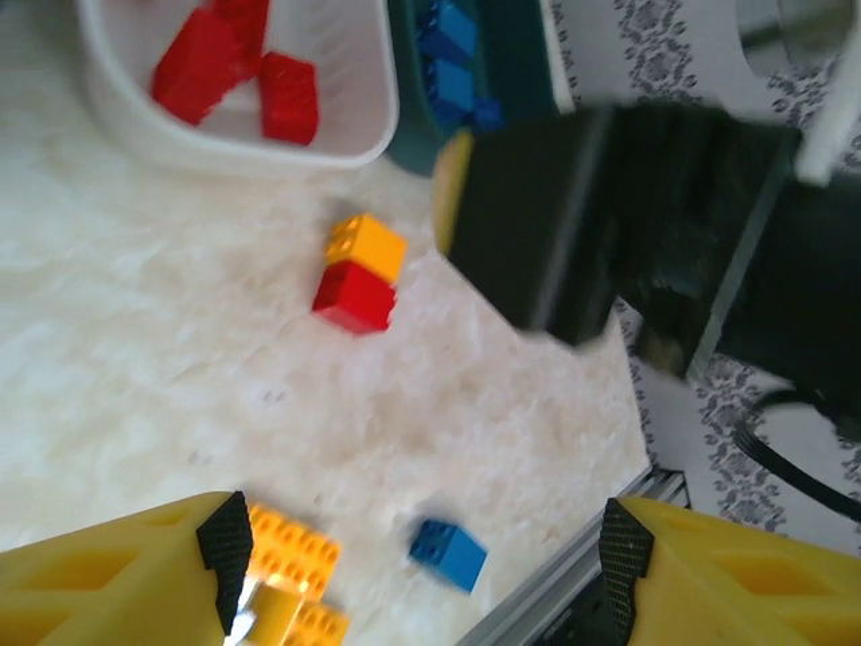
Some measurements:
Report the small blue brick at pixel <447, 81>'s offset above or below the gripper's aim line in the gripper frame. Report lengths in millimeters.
64 up
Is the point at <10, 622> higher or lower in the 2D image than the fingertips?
lower
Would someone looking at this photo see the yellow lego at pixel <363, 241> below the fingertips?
no
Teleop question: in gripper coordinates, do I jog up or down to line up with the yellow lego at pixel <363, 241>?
down
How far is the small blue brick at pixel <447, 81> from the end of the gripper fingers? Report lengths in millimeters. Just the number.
381
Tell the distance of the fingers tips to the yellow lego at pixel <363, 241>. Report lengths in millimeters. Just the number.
258
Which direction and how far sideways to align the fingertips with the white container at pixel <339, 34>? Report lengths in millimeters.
57 left
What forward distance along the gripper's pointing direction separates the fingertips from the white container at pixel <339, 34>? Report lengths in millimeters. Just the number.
321
